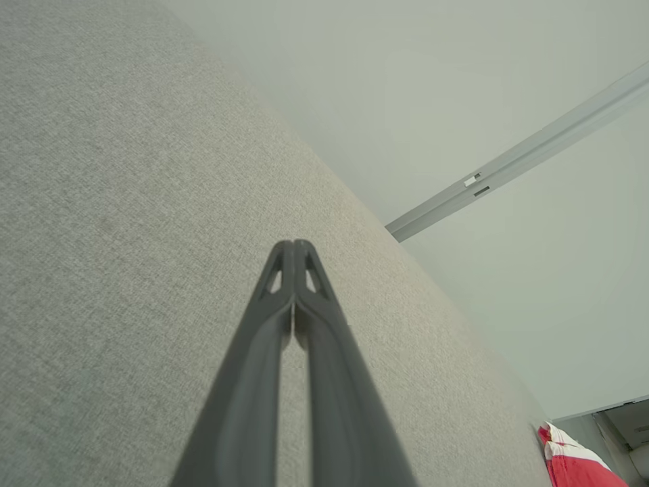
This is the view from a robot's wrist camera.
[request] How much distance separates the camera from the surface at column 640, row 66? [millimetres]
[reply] 609 millimetres
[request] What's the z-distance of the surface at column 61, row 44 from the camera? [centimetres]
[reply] 19.7 centimetres
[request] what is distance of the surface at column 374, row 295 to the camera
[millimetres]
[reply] 338 millimetres
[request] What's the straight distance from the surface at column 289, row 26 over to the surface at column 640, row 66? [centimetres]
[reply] 64.2 centimetres
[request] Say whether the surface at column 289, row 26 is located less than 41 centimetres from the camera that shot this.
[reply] nope
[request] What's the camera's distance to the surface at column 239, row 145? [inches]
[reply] 11.6 inches
